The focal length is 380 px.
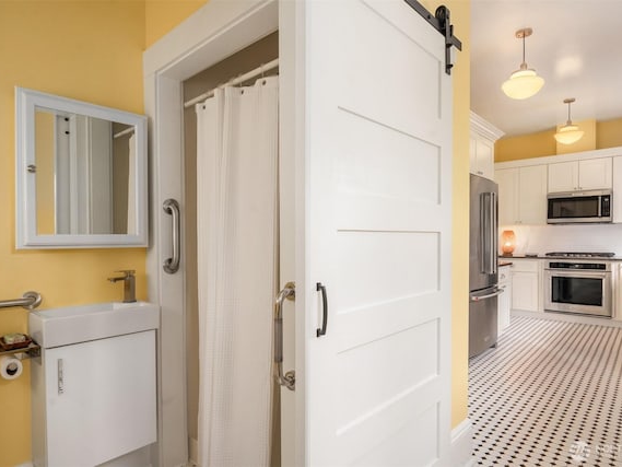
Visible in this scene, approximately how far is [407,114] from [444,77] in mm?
399

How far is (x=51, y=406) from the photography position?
1572 mm

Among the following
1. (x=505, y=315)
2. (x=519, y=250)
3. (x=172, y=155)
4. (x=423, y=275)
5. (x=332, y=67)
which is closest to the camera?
(x=332, y=67)

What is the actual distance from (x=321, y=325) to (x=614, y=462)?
204cm

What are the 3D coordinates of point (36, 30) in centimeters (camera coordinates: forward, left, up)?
(168, 119, 88)

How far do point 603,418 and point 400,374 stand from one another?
198 centimetres

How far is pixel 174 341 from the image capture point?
1982 millimetres

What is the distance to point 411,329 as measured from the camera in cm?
148

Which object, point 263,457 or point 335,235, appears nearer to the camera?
point 335,235

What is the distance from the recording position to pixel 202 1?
1675mm

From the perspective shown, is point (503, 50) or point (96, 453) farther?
point (503, 50)

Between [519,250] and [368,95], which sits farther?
[519,250]

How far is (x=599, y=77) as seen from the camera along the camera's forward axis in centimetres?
394

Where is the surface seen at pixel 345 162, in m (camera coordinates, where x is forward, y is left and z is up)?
(1.17, -0.11, 0.22)

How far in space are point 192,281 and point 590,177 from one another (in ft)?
18.2

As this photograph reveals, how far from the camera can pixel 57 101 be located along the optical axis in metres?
1.67

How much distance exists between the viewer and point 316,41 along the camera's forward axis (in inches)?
41.6

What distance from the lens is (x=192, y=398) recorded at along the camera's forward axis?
84.6 inches

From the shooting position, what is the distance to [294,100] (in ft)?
3.51

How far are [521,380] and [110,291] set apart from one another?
317 centimetres

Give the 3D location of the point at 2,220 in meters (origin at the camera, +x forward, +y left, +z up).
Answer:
(1.59, 1.26, 0.05)

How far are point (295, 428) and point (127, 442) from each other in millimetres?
1156

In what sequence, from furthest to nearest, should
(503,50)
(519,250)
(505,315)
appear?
1. (519,250)
2. (505,315)
3. (503,50)
